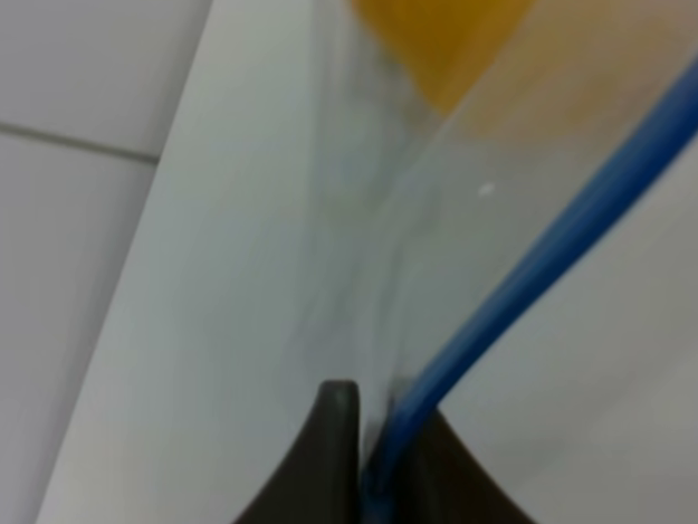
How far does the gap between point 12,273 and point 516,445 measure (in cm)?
34.2

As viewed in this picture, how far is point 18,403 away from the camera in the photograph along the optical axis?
398mm

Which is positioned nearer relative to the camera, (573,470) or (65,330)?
(573,470)

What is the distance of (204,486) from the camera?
0.715 feet

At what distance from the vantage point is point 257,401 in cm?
19.7

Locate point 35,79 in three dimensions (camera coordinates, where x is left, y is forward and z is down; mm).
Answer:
(169, 370, -98)

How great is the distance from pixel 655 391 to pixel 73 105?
33.2 centimetres

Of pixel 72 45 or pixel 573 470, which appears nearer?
pixel 573 470

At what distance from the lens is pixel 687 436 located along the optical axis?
10.6cm

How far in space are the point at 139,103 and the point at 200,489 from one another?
0.647ft

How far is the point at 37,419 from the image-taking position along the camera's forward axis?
1.272 feet

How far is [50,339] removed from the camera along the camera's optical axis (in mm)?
381

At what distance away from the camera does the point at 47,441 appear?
0.381 metres

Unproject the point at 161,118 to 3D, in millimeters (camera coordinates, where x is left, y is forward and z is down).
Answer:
(90, 328, -69)

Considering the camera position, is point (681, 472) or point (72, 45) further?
point (72, 45)

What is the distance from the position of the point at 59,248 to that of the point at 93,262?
0.025 meters

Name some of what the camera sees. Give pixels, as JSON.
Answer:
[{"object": "fruit", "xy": [452, 37]}, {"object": "strip", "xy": [553, 238]}]

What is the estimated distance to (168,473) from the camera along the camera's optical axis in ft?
0.780
